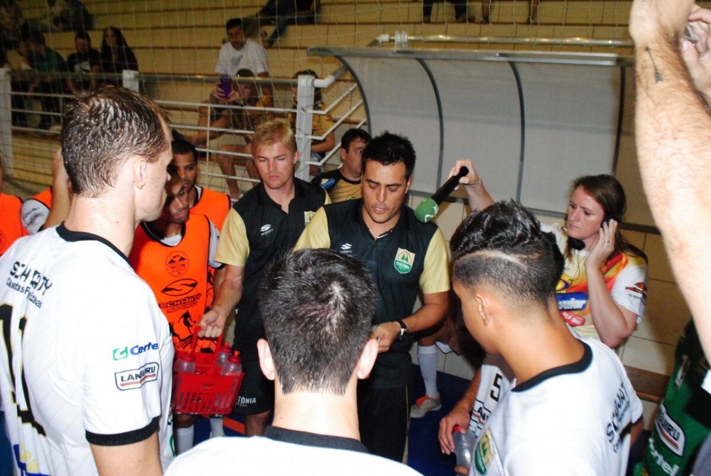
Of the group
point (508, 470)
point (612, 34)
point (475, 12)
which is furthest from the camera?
point (475, 12)

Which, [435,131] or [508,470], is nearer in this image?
[508,470]

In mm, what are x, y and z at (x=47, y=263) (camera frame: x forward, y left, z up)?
(1541, 932, -77)

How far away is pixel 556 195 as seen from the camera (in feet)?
15.1

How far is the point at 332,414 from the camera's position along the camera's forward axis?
114 cm

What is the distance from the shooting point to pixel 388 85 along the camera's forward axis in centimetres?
493

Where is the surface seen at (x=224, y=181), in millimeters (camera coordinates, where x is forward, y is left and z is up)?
(6730, 1725, 743)

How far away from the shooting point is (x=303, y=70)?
691cm

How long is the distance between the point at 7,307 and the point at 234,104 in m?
5.02

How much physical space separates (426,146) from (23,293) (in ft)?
13.4

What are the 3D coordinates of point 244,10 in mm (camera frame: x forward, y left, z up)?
(8750, 1897, 3905)

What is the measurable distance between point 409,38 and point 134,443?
375 cm

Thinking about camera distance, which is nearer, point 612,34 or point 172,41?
point 612,34

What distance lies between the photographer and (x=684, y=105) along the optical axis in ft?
3.17

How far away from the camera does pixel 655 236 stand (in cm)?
438

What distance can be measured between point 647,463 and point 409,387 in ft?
4.24

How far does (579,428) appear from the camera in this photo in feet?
4.56

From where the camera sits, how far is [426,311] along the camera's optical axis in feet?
9.46

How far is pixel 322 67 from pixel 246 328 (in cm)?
497

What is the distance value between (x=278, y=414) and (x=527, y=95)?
3.98 metres

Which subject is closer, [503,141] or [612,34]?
[503,141]

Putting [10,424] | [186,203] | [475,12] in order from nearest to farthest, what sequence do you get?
[10,424]
[186,203]
[475,12]

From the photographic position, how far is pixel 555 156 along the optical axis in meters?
4.51
